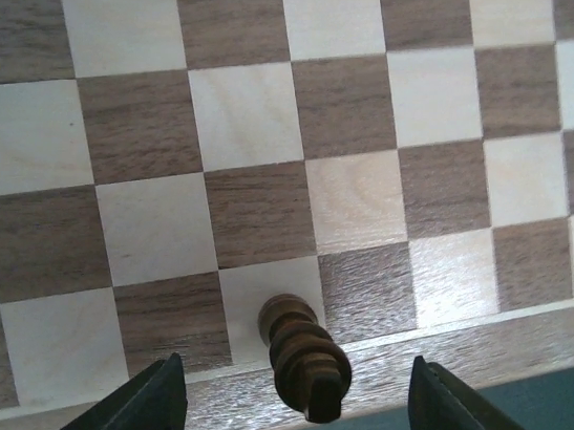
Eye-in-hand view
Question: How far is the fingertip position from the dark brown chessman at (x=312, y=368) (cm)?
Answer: 2.0 centimeters

